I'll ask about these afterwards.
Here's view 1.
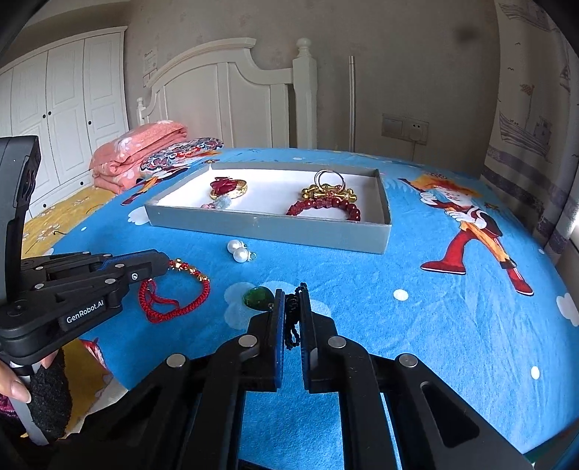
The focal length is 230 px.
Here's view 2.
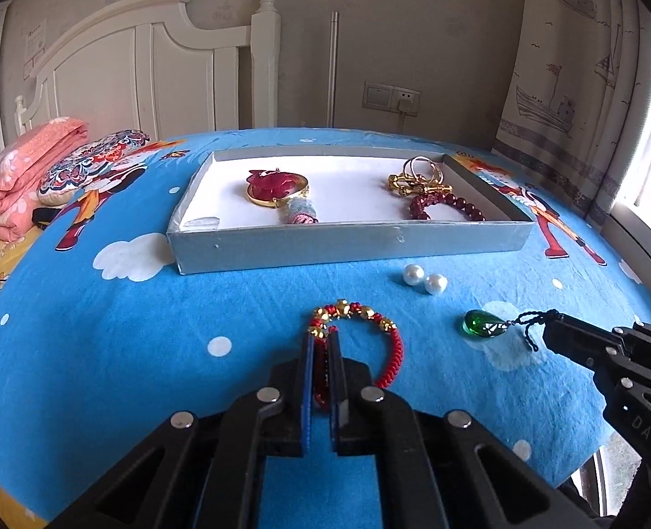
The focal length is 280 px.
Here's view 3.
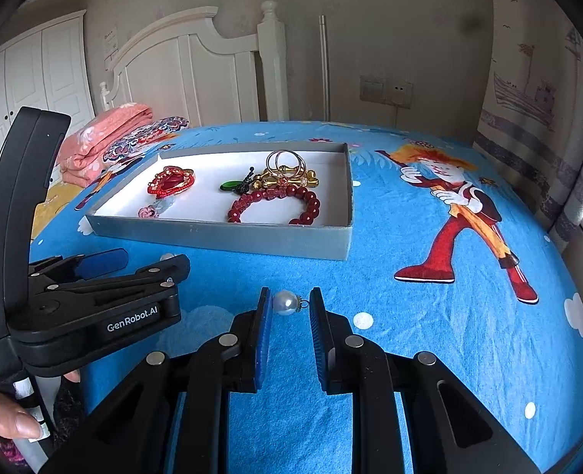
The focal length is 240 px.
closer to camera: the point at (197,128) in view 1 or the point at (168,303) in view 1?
The point at (168,303) in view 1
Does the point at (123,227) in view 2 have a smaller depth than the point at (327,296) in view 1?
No
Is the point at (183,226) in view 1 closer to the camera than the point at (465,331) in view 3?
No
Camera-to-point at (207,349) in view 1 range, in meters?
0.131 metres
